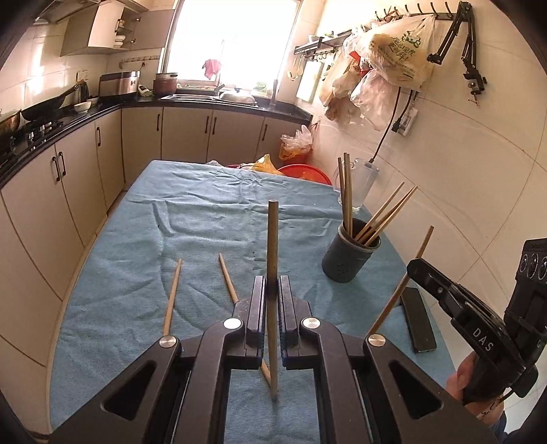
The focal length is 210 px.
depth of the spot at <414, 219> ... 57.1 cm
the spot at <278, 108> vs the spot at <437, 219> closest ... The spot at <437, 219>
distance from camera to the spot at <131, 154> ... 130.8 cm
the spot at <429, 208> camera distance ... 51.4 cm
the spot at <354, 224> camera depth ... 37.7 cm
distance the spot at <131, 154> to the spot at <123, 221> ... 137.4 cm
depth to the spot at <123, 221> ... 34.3 cm
